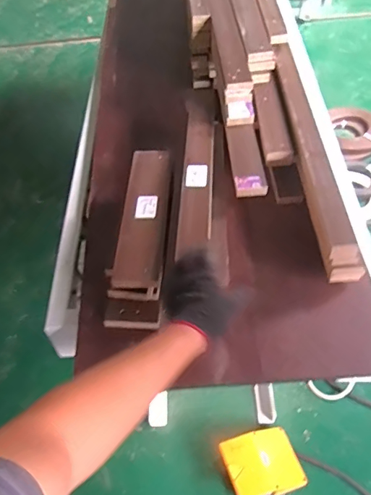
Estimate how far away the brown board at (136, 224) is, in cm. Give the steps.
Opposite edges: (151, 150), (133, 290)
Physical span ~ 29.0 cm
Span in pixels = sqrt((151 - 133)**2 + (290 - 150)**2) = 141 px
Focal length ~ 450 px
Distance = focal length * physical span / span in pixels = 450 * 29.0 / 141 = 92.6 cm
